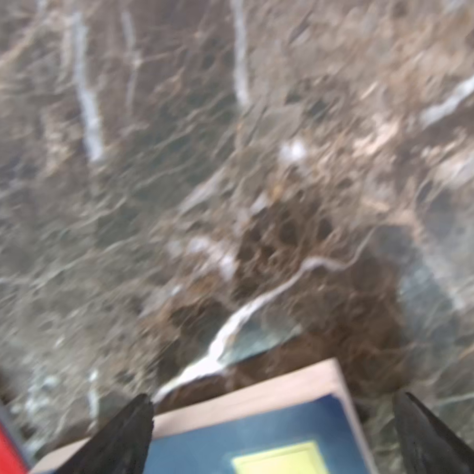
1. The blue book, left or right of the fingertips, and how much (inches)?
0.2 left
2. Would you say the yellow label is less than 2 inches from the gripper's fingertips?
Yes
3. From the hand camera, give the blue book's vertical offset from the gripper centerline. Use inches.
0.4 down
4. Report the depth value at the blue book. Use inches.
3.6
